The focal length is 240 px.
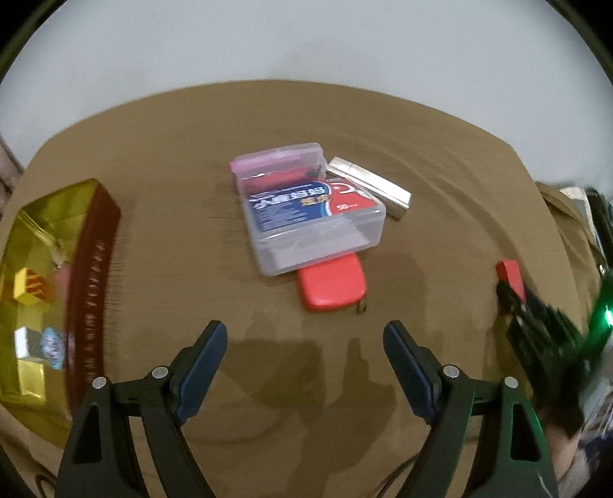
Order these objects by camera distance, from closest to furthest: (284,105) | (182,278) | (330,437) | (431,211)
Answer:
1. (330,437)
2. (182,278)
3. (431,211)
4. (284,105)

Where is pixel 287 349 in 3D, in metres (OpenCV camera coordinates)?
(-0.012, 0.056, 0.139)

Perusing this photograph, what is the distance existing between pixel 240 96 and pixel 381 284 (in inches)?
11.90

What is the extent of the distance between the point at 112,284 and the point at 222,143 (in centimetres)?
17.0

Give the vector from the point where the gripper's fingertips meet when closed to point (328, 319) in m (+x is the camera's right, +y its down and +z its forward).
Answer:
(0.014, 0.004, 0.018)

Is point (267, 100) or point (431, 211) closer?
point (431, 211)

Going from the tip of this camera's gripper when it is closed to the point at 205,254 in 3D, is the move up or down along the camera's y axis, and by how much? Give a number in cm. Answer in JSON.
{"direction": "up", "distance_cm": 3.9}

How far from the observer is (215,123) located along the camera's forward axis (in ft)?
0.731

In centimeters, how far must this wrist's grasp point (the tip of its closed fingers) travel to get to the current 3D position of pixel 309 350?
2.4

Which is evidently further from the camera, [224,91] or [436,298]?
[224,91]

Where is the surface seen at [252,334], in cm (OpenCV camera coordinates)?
(-3.4, 4.7, 14.0)

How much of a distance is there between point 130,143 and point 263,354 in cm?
29.6

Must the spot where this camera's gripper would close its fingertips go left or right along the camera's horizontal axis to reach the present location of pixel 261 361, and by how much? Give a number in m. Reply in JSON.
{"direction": "left", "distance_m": 0.028}

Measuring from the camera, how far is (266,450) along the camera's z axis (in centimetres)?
10.8

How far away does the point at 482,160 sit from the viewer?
270 mm

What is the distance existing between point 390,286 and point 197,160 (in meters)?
0.207

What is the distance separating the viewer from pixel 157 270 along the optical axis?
5.79 inches

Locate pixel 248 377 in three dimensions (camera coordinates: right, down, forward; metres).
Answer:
(-0.037, 0.073, 0.128)

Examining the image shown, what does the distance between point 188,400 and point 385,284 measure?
5.60 inches

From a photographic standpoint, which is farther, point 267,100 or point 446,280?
point 267,100

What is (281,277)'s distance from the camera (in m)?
0.159

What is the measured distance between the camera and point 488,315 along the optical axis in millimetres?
158

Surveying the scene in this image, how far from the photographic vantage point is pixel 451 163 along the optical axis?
0.241 meters

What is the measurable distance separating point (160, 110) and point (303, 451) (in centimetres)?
42.1

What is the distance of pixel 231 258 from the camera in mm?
159

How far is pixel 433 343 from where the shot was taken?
14.5 centimetres

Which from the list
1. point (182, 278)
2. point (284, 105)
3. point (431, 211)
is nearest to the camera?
point (182, 278)
